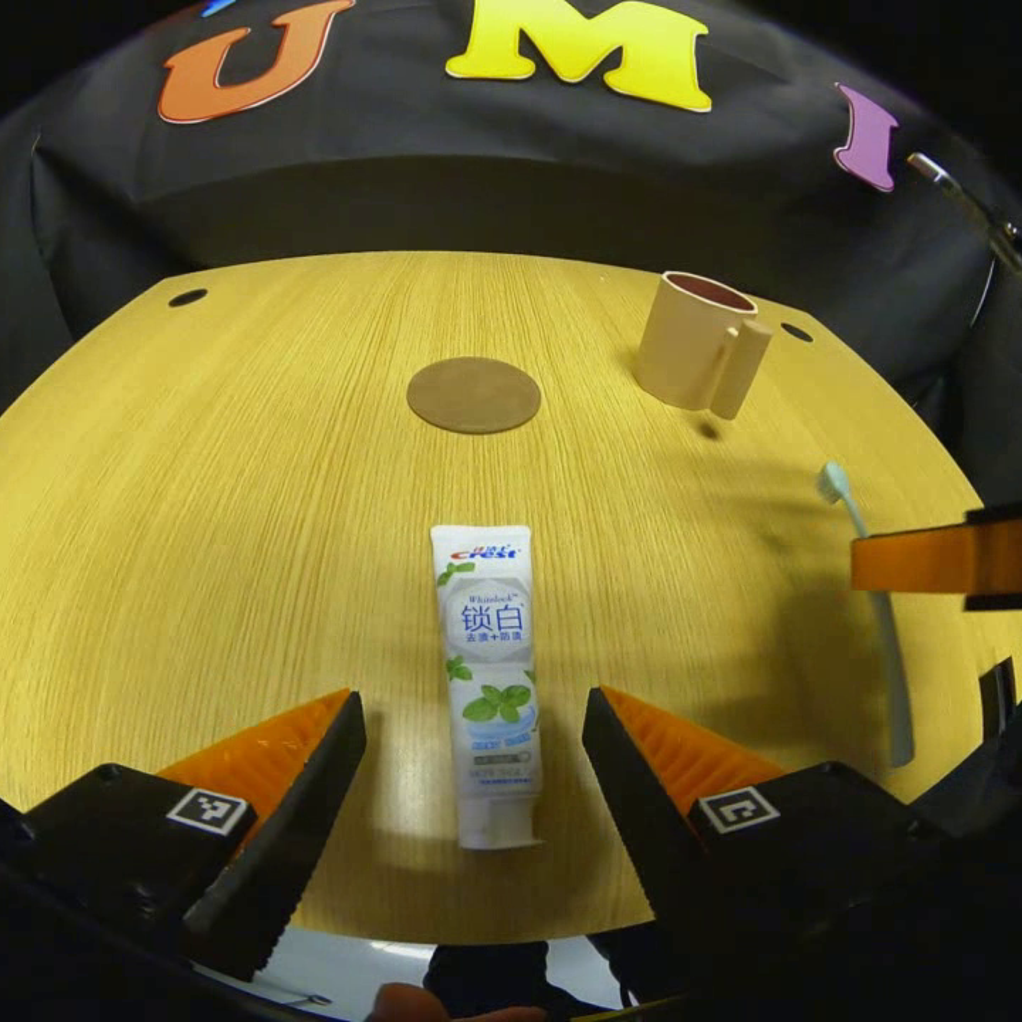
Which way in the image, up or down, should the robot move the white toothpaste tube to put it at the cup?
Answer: up
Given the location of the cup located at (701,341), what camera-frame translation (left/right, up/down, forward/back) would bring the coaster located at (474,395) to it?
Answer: right: 15.2 centimeters; up: 4.2 centimeters; back: 3.3 centimeters
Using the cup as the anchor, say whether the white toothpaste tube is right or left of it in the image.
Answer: left
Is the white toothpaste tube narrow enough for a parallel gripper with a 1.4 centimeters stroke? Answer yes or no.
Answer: no
